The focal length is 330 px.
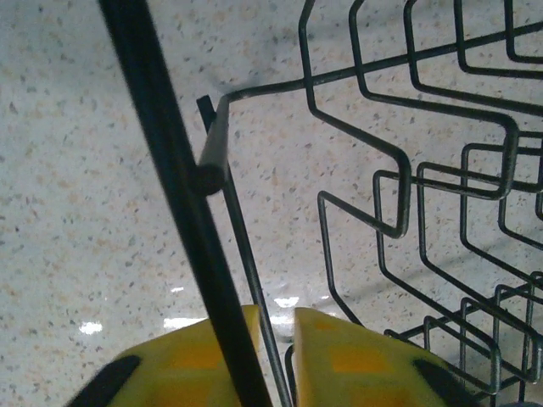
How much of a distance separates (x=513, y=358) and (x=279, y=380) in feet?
0.65

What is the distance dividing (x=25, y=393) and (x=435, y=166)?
0.798 feet

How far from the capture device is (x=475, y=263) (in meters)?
0.22

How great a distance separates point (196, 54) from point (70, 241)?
101mm

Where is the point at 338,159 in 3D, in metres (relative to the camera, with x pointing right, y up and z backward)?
(0.035, 0.022, -0.172)

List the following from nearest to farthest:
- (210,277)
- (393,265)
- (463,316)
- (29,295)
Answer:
1. (210,277)
2. (29,295)
3. (393,265)
4. (463,316)

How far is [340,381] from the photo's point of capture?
0.06m

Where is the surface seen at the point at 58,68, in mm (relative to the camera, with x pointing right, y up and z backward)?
(-84, 53, -129)

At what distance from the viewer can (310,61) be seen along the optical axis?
0.15 metres

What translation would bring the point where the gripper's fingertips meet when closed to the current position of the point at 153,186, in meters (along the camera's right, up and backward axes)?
(-0.056, 0.042, -0.058)

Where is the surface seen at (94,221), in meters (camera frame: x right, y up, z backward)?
(-0.080, -0.009, -0.149)

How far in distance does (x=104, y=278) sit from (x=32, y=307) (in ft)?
0.11

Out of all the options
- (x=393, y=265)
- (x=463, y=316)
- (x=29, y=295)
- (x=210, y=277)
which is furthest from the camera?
(x=463, y=316)

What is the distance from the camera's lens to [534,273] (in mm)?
237

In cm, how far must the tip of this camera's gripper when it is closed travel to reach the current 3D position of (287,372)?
13.2

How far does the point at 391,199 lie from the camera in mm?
188

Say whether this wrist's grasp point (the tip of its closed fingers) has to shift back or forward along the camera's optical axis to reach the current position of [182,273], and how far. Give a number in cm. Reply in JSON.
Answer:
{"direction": "forward", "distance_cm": 7.5}

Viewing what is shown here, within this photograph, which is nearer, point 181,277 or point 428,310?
point 181,277

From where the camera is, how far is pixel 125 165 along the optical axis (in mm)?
146

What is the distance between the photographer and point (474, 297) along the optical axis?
216 millimetres

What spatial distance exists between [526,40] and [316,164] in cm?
13.8

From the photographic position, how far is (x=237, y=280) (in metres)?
0.18

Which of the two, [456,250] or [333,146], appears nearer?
[333,146]

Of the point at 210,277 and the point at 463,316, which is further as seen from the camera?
the point at 463,316

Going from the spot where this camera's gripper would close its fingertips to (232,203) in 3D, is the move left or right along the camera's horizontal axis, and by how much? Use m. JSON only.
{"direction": "left", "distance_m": 0.020}

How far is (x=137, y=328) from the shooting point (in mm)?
170

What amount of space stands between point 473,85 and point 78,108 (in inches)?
7.81
